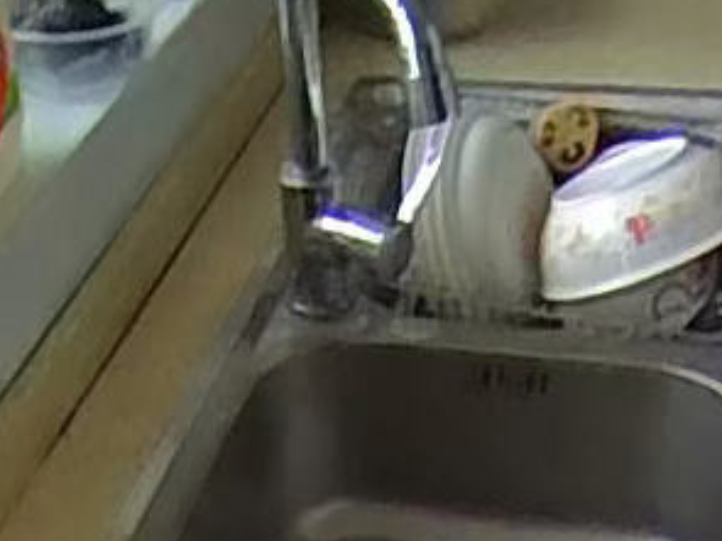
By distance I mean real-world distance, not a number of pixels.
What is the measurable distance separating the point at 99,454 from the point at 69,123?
285 mm

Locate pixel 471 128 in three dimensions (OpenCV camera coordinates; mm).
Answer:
(92, -120, 1227)

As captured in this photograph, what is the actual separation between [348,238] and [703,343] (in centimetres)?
25.6

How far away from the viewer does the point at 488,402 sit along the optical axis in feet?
3.351

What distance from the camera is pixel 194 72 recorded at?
40.35 inches

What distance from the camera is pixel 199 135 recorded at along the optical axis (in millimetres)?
1077

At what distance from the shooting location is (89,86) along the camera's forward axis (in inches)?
40.31

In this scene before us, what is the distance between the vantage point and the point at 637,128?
48.09 inches

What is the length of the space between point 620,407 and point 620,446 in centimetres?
3.4

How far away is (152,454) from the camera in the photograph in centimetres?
94.2

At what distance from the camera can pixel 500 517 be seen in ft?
3.501

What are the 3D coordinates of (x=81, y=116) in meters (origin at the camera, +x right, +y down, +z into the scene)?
(-0.207, -0.114, 1.053)

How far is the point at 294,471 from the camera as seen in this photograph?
3.486 ft

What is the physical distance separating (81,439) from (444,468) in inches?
11.51

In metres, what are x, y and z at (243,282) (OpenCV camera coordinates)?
(-0.089, 0.009, 1.068)

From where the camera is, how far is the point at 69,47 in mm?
964
